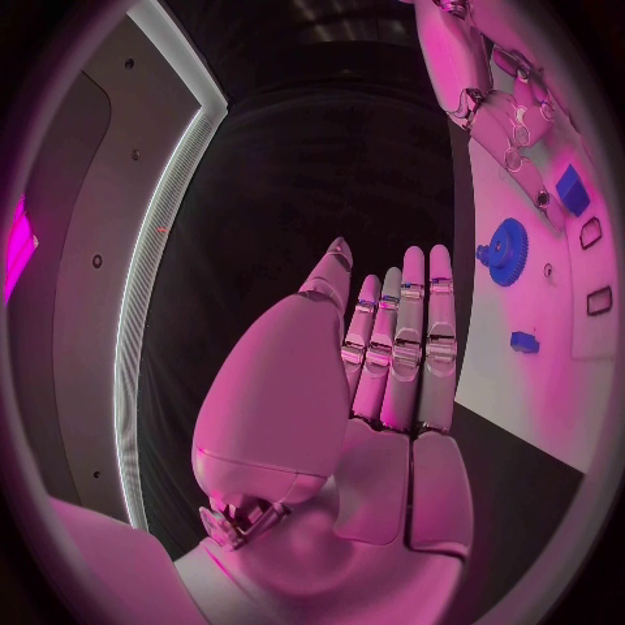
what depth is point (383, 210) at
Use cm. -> 54.4 cm
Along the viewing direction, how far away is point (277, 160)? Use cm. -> 73.9 cm
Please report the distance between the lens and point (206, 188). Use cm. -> 91.0 cm
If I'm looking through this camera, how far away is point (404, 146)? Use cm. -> 55.6 cm
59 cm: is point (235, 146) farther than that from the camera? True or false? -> true
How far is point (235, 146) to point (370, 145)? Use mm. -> 888 mm
